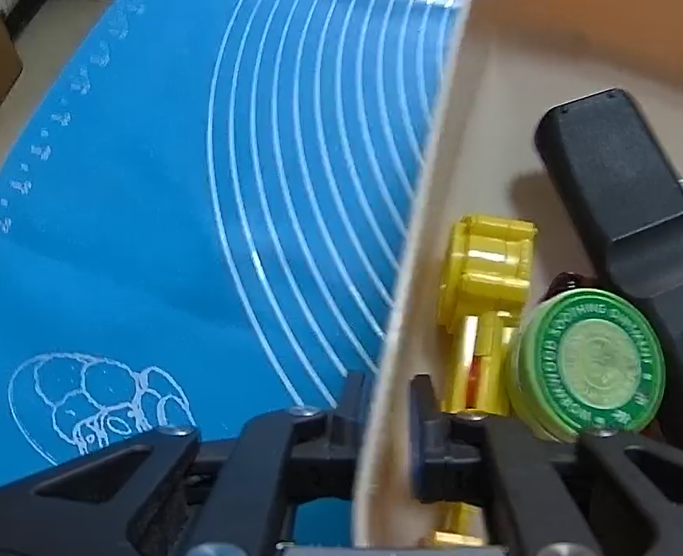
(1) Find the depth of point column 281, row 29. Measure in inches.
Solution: around 11.2 inches
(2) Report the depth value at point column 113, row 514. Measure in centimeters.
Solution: around 6.7 centimeters
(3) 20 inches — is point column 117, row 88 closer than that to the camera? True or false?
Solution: true
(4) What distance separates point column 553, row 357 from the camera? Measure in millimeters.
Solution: around 163 millimeters
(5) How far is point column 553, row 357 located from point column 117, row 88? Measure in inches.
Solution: around 9.2 inches
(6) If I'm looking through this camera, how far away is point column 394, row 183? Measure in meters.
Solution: around 0.248 meters
